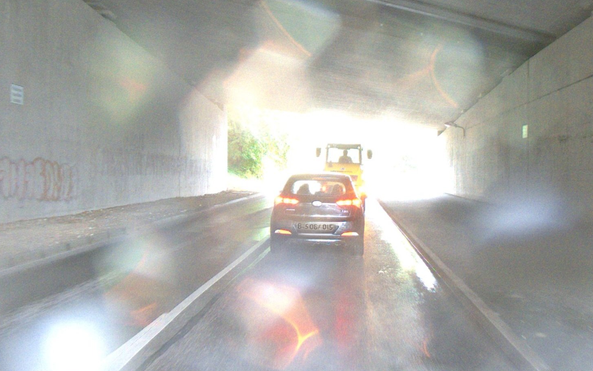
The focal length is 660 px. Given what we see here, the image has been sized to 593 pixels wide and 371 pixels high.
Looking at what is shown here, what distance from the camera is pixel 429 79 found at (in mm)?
29553

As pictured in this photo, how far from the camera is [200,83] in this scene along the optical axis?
3279cm

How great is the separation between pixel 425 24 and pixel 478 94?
11.6 metres

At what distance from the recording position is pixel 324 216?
1122cm

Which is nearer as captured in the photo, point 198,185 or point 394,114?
point 198,185

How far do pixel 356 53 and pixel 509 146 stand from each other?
7.21 metres

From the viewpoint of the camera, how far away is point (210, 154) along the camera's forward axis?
117ft

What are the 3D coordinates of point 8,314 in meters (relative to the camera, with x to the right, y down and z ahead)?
(-3.00, 1.28, 7.07)

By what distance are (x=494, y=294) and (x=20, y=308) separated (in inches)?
208

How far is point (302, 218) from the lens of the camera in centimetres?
1128

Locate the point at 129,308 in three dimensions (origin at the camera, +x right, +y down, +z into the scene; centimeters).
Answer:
(-184, 129, 739)

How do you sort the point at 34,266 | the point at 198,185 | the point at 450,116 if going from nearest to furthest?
the point at 34,266 < the point at 198,185 < the point at 450,116

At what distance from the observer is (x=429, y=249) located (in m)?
12.1

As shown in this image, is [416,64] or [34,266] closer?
[34,266]

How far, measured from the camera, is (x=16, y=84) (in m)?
15.1

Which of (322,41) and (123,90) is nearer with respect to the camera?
(123,90)

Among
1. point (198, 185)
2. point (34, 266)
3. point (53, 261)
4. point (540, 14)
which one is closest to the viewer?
point (34, 266)

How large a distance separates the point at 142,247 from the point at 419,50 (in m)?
15.1

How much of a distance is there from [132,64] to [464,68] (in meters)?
13.4

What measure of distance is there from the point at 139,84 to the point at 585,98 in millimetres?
14912

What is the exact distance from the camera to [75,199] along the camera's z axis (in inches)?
726

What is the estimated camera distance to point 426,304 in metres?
7.66

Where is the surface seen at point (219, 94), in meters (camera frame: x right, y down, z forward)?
(-4.24, -4.75, 36.21)
